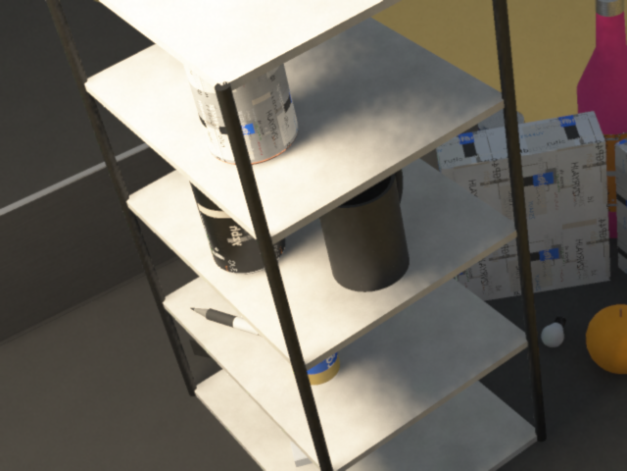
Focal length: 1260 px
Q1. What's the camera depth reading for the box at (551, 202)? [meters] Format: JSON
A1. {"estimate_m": 1.33}

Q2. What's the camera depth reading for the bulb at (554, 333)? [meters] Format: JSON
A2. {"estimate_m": 1.33}

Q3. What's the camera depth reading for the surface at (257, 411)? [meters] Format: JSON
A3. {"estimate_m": 1.34}

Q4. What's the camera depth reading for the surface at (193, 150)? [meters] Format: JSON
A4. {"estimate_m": 1.01}

